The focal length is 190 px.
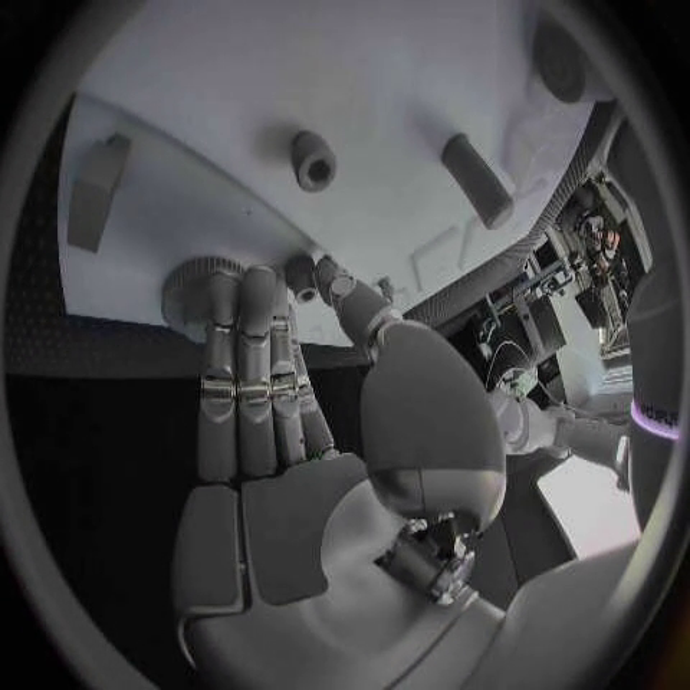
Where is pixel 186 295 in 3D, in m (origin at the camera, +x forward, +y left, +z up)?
(0.085, 0.083, 0.021)

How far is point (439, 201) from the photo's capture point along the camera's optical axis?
10.9cm

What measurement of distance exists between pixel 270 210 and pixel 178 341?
131 mm

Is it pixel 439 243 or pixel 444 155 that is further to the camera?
pixel 439 243

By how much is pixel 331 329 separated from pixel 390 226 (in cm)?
15.7

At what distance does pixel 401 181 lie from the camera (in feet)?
0.28

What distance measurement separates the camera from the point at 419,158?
0.07 metres

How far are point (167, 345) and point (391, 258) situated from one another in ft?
0.69

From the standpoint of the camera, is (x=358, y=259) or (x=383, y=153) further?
(x=358, y=259)

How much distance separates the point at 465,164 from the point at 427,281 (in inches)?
6.66

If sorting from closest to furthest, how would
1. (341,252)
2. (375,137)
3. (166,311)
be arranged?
(375,137)
(166,311)
(341,252)

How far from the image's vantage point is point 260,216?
0.08 m

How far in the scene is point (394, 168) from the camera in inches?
3.07

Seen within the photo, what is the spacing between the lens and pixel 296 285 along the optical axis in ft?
0.38

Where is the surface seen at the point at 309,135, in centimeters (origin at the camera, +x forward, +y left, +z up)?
(4.9, 1.0, 5.4)

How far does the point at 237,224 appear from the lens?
0.265 ft

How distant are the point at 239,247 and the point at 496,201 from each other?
4.89 inches

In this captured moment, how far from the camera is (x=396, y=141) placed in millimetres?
65

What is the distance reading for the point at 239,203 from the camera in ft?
0.24

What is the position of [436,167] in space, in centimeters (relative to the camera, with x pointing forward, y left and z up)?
(8.1, -5.3, 7.7)

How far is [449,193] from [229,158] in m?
0.13

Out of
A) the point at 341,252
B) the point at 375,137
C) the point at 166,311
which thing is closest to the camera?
the point at 375,137
